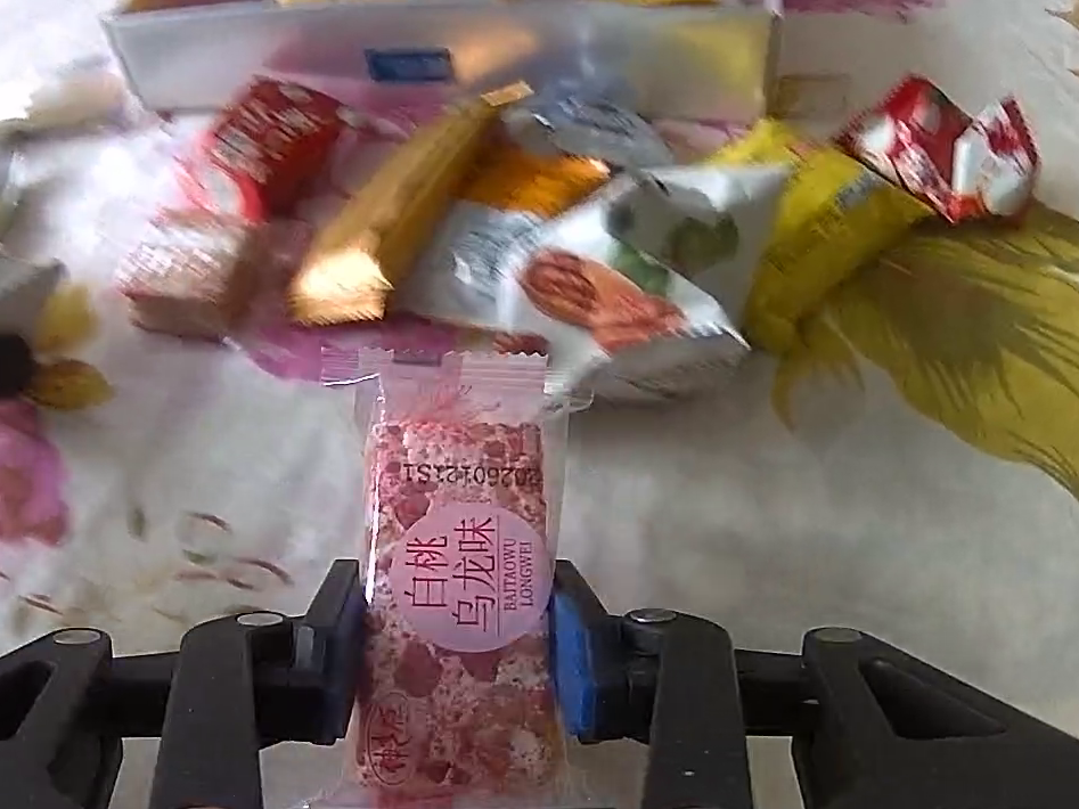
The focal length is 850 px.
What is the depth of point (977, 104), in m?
0.275
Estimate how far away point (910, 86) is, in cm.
22.6
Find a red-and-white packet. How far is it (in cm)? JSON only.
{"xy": [456, 722], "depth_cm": 11.7}
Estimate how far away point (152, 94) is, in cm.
31.5
